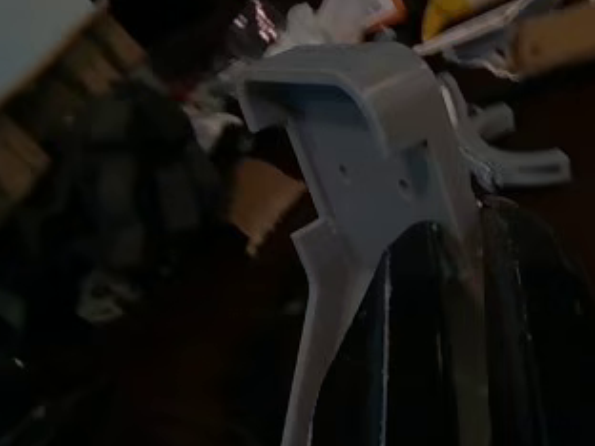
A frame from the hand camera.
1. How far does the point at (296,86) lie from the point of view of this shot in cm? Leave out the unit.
12.2
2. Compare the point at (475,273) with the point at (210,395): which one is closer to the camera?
point at (475,273)
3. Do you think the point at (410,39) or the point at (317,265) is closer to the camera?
point at (317,265)
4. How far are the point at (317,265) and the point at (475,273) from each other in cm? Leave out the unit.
4.8
